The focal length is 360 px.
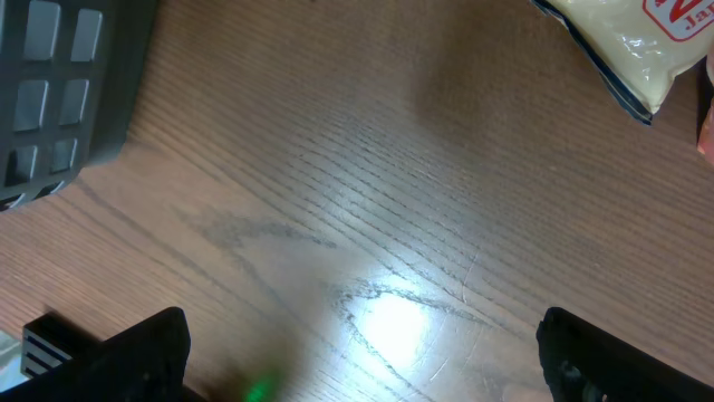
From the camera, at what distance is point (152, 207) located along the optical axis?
10.51 inches

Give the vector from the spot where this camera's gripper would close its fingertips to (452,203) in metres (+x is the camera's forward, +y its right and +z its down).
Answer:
(0.113, 0.054, -0.033)

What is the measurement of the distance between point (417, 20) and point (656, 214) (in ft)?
0.515

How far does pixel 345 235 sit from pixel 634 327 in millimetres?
174

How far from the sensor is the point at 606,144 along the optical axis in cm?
17.9

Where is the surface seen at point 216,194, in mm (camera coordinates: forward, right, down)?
(249, -98, -5)

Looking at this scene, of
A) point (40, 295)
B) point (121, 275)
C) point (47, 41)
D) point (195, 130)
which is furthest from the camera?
point (40, 295)

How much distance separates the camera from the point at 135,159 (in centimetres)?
25.8

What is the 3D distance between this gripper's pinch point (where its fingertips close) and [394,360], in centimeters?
17.4

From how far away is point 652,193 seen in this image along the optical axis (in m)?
0.180

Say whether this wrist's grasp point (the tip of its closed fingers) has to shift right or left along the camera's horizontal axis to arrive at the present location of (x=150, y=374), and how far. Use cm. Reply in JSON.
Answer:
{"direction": "left", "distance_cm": 4.7}

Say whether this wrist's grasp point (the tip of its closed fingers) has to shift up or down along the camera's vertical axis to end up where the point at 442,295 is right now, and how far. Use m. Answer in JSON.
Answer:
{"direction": "down", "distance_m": 0.025}

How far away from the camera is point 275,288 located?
259 mm

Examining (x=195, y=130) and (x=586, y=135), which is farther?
(x=195, y=130)

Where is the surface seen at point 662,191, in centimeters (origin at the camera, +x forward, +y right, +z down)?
(17.9, 15.1, -0.5)

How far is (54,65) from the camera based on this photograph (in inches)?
6.79

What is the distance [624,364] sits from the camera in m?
0.065

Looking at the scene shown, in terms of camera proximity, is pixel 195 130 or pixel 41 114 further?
pixel 195 130

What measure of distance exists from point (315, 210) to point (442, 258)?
0.085 m

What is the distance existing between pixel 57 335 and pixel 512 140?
0.413 metres

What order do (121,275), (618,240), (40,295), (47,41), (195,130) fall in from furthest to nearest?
(40,295) > (121,275) > (195,130) > (618,240) > (47,41)

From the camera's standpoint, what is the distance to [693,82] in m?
0.163

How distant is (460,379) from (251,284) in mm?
159

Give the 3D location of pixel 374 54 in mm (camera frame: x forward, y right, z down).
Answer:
(195, 8, -80)

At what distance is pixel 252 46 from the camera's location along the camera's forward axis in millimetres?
212

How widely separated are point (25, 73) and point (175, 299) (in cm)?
18.7

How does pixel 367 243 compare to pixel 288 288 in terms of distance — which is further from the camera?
pixel 288 288
